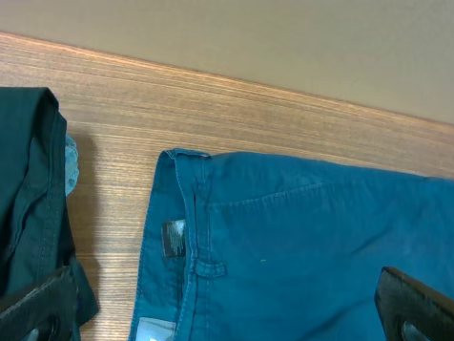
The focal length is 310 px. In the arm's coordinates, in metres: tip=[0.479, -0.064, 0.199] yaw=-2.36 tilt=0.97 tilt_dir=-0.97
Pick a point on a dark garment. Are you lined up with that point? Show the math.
Dark garment: at (299, 224)
Spot straight below the gripper: (168, 316)
Gap right in the picture ≈ 0.135 m
Gap up in the picture ≈ 0.096 m
Picture right, in the arm's axes = (cos(yaw), sin(yaw)) = (cos(-2.36), sin(-2.36)) = (-0.710, -0.704)
Picture up, in the arm's axes = (-sin(yaw), cos(yaw)) = (0.704, -0.710)
Move = gap right × picture right + gap up × picture up = 0.135 × (-0.710, -0.704) + 0.096 × (0.704, -0.710) = (-0.028, -0.163) m
Goal = tip + move = (0.479, -0.064) + (-0.028, -0.163) = (0.451, -0.227) m
Distance to move = √((-0.028)² + (-0.163)²) = 0.165 m
Lined up (within 0.02 m)? 0.165 ≥ 0.02, so no
